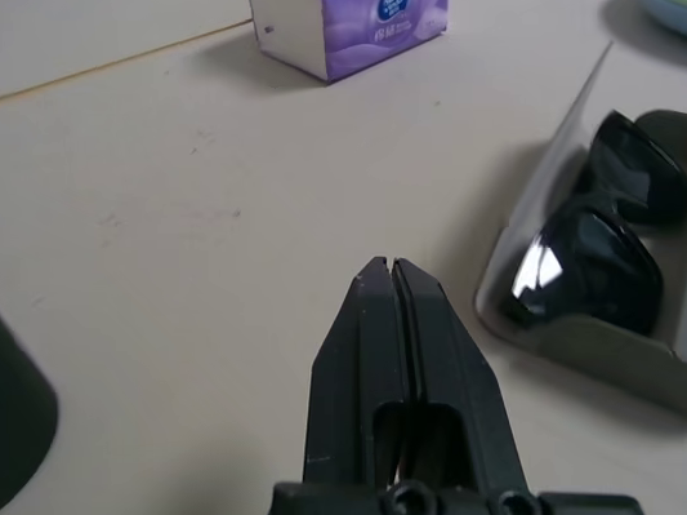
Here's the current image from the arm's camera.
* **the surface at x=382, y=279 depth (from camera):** 109 mm
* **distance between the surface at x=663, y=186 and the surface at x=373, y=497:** 236 mm
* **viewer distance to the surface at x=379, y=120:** 317 mm
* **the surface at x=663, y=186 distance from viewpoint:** 235 mm
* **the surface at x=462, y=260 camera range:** 230 mm
